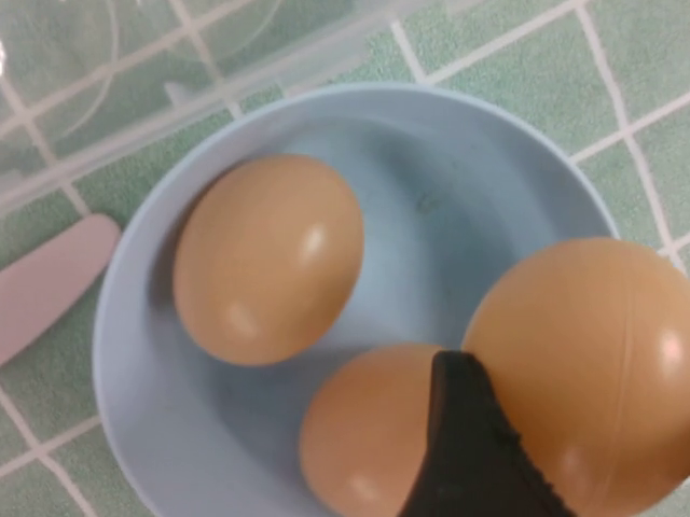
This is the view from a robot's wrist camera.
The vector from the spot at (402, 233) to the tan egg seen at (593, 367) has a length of 9.6 cm.
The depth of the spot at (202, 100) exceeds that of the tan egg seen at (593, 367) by 7.0 cm.
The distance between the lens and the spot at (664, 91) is 19.0 cm.
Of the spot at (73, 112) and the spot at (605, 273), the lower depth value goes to the spot at (605, 273).
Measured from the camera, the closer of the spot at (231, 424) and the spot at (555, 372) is the spot at (555, 372).
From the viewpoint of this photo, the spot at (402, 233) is 19.6 cm away.
